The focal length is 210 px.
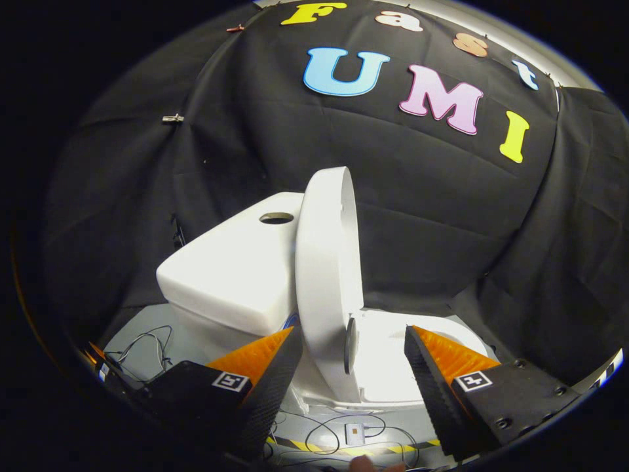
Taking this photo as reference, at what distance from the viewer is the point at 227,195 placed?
882mm

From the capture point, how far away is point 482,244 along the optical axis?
846mm

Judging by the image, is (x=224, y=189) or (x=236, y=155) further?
(x=224, y=189)

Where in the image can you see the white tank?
(234,268)

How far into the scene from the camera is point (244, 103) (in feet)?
2.211

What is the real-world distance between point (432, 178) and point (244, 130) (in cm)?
78.7

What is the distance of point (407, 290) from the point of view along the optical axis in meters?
1.028

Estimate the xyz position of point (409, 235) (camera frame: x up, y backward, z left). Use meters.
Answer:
(0.007, -0.864, -0.406)

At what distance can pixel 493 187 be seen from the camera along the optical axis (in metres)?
0.704

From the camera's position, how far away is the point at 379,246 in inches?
35.73

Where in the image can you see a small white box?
(354, 432)

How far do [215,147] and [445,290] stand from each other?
142.5 cm

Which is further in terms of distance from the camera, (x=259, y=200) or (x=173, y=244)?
(x=173, y=244)

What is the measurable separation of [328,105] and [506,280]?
134.0cm

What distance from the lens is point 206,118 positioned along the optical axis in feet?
2.320

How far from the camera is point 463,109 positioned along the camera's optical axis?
583 millimetres

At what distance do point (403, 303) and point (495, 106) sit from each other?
1.298m

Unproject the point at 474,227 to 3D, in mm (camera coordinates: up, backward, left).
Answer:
(58, -808, -745)

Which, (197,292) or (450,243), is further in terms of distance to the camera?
(450,243)
